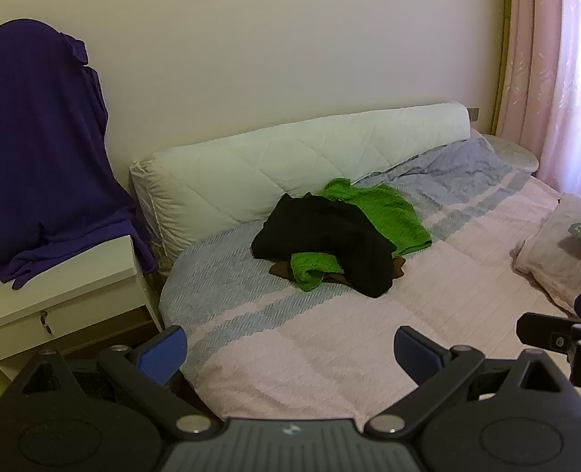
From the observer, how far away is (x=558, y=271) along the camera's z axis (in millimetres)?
708

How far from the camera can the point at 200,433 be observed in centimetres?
5.7

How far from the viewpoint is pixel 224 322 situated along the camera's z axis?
0.72 m

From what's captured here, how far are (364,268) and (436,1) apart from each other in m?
1.34

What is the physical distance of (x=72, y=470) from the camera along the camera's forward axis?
39mm

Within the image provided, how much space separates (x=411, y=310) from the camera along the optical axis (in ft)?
2.44

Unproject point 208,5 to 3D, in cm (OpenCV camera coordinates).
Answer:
(-23.4, -65.5, 75.6)

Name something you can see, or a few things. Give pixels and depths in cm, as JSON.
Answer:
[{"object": "bed", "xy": [344, 349], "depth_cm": 65.5}, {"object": "white bolster", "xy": [300, 163], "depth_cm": 103.1}]

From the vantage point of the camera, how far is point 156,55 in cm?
75.9

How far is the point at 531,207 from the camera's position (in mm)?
1083

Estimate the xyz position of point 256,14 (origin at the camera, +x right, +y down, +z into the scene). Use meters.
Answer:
(-0.104, -0.676, 0.845)

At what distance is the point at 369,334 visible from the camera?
686 mm

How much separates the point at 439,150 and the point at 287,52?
0.77m

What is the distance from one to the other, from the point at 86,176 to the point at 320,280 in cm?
68.5

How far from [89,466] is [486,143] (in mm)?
1885

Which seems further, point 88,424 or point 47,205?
point 47,205

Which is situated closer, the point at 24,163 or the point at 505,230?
the point at 24,163
